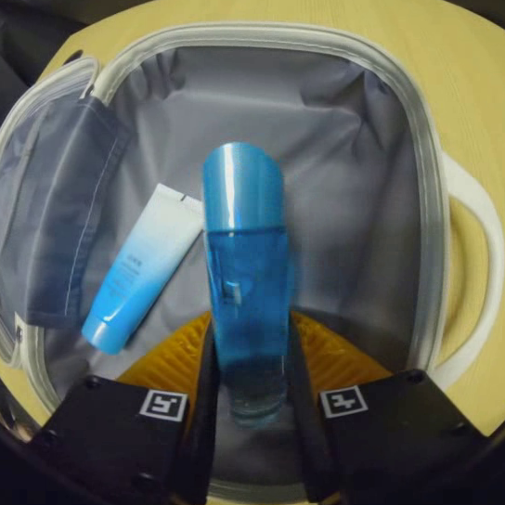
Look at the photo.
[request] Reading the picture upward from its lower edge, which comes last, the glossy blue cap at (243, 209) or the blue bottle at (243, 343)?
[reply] The glossy blue cap
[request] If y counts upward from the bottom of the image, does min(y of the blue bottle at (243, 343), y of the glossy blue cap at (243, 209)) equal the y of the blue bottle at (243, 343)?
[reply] Yes
